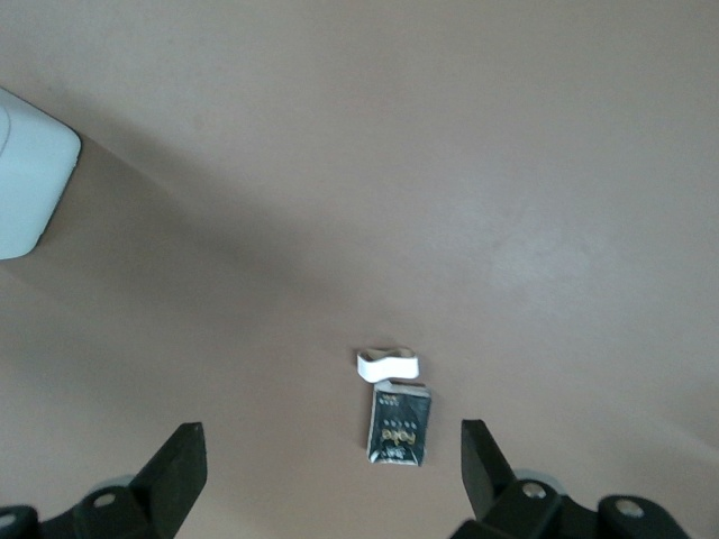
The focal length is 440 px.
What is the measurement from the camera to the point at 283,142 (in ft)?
1.353

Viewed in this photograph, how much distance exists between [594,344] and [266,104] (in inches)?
15.27

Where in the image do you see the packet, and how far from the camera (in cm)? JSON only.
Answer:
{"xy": [399, 423], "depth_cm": 40.6}

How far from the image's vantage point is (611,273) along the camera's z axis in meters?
0.408

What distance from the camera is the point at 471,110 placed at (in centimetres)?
40.0

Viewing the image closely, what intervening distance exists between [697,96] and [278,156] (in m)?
0.385

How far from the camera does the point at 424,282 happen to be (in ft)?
1.378

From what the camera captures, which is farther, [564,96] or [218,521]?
[218,521]

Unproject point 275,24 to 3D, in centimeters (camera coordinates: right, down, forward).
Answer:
(-8.0, -23.0, 40.1)

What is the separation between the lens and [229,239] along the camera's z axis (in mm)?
426

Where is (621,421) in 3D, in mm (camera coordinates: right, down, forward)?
(254, 147, 422)

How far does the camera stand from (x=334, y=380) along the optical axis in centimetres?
43.6

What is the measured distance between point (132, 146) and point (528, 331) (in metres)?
0.425

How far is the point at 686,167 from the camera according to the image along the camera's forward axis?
0.394 m

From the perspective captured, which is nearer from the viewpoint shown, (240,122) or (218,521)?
(240,122)

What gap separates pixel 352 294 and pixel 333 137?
0.151 meters

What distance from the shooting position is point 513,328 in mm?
419
